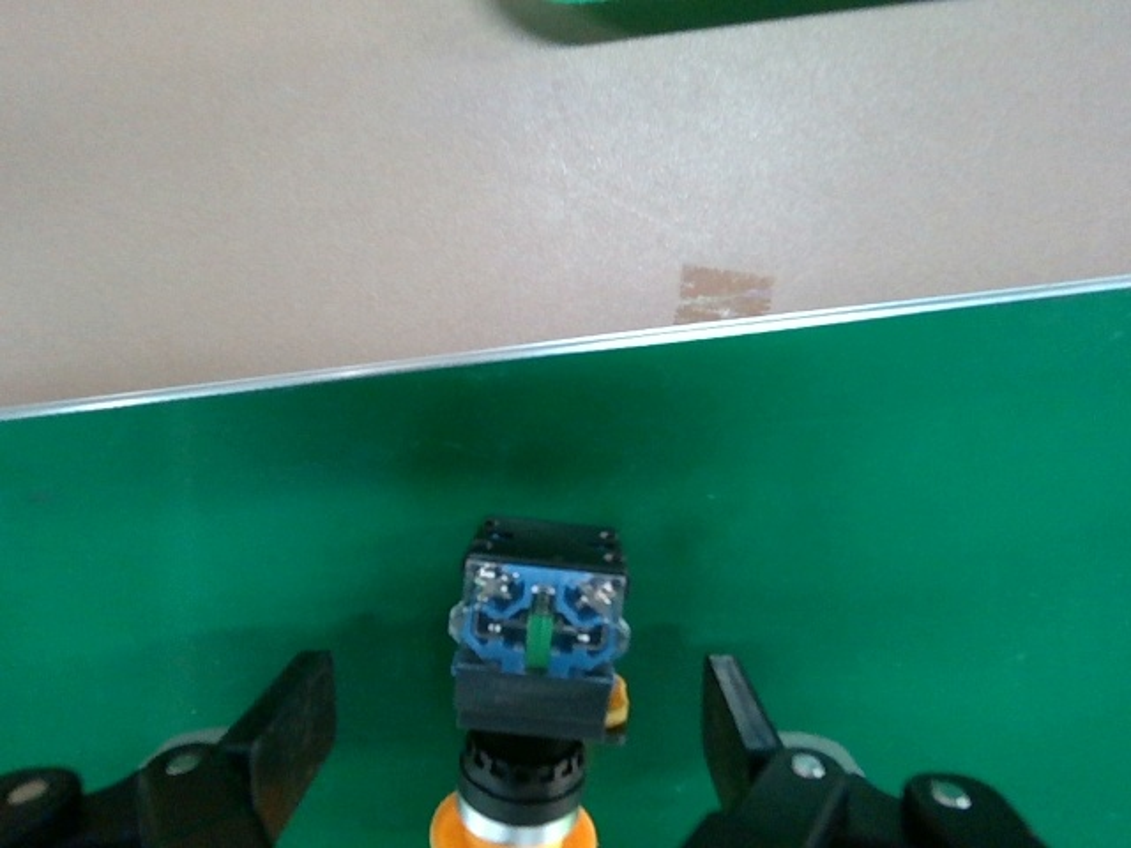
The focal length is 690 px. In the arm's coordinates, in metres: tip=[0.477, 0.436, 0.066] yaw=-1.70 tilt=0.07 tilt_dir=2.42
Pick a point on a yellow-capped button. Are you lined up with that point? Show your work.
Yellow-capped button: at (536, 636)
Going straight down, the gripper lands at: (524, 675)
Gap right in the picture ≈ 0.006 m
Gap up in the picture ≈ 0.026 m
Picture right, in the arm's axes = (cos(yaw), sin(yaw)) = (cos(-1.70), sin(-1.70)) = (-0.129, -0.992)
Picture up, in the arm's axes = (-sin(yaw), cos(yaw)) = (0.992, -0.129)
Move = gap right · picture right + gap up · picture up = 0.006 · (-0.129, -0.992) + 0.026 · (0.992, -0.129) = (0.025, -0.009) m
Target = tip + move = (0.477, 0.436) + (0.025, -0.009) = (0.502, 0.427) m
Distance to move = √(0.025² + (-0.009)²) = 0.027 m
Lined up (within 0.02 m)? 0.027 ≥ 0.02, so no
